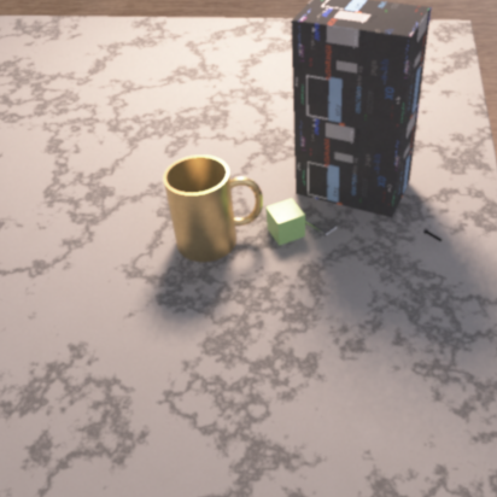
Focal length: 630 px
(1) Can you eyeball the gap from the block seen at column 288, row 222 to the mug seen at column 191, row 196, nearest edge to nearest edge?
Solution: 0.4 inches
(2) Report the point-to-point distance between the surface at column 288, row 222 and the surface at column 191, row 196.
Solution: 5.1 inches
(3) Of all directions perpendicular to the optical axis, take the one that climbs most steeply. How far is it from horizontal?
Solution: 47°
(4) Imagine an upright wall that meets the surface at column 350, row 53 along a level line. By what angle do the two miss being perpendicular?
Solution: 90°
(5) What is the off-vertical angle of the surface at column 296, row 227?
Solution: 0°
